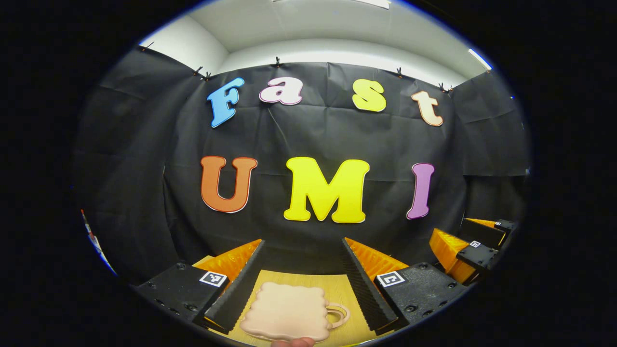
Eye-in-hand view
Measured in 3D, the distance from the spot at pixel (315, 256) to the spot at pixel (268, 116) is 0.728 meters.
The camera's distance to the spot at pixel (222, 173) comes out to 0.621 meters.
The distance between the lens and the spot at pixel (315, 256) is 0.568 meters.
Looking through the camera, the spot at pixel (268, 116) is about 0.630 meters away.
